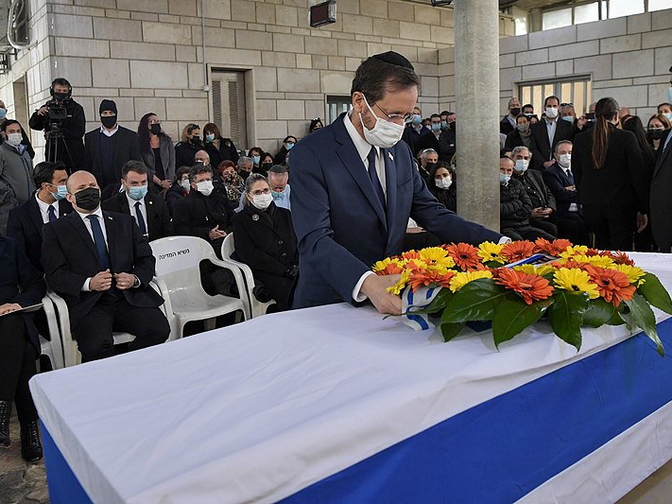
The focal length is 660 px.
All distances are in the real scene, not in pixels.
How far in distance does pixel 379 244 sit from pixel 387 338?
62 centimetres

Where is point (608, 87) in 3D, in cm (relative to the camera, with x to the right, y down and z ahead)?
(498, -301, 1211)

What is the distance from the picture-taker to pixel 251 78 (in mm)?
11540

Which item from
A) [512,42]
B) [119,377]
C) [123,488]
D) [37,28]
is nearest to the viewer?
[123,488]

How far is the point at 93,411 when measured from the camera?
52.1 inches

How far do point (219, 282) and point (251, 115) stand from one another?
7.16m

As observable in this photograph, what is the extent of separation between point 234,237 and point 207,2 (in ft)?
23.5

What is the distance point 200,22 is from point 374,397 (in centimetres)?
1066

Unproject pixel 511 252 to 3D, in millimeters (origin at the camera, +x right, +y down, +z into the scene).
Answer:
(555, 3, 2085)

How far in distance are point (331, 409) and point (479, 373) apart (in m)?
0.36

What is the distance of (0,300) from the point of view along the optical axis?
3675mm

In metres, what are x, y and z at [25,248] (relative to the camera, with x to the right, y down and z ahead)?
(-2.17, -0.03, 4.54)

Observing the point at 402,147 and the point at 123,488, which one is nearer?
the point at 123,488

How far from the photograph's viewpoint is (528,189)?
23.8 ft

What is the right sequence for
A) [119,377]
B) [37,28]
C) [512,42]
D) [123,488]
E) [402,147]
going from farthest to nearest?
[512,42]
[37,28]
[402,147]
[119,377]
[123,488]

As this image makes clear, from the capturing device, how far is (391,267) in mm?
1918

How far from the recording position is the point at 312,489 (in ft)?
3.84

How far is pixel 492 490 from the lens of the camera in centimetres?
141

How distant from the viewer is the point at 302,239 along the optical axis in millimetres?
2109

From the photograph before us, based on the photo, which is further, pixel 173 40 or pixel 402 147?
pixel 173 40

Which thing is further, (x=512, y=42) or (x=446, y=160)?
(x=512, y=42)

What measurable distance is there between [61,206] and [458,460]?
4239 mm

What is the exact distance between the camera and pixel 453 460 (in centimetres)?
135
